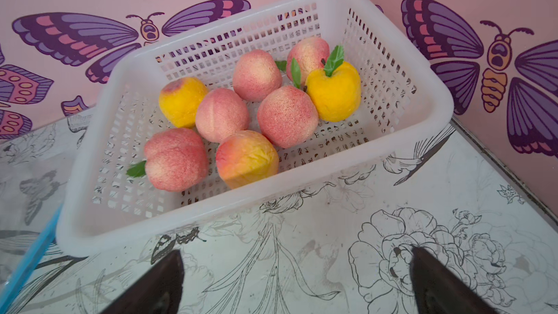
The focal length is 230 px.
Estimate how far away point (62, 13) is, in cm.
37.5
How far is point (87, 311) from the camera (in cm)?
25.0
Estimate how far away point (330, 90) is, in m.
0.273
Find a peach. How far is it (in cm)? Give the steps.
Position in the image: (286, 111)
Endpoints: (261, 131), (313, 103)
Apparent span = √((313 - 261)² + (131 - 103)²) = 59 px
Actual span ≈ 6.7 cm
Depth = focal length × actual span / apparent span = 230 × 6.7 / 59 = 26.1 cm
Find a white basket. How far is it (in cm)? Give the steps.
Position in the image: (115, 209)
Endpoints: (73, 168), (418, 51)
Apparent span = √((418 - 73)² + (168 - 51)²) = 364 px
Actual span ≈ 35.6 cm
Depth = focal length × actual span / apparent span = 230 × 35.6 / 364 = 22.5 cm
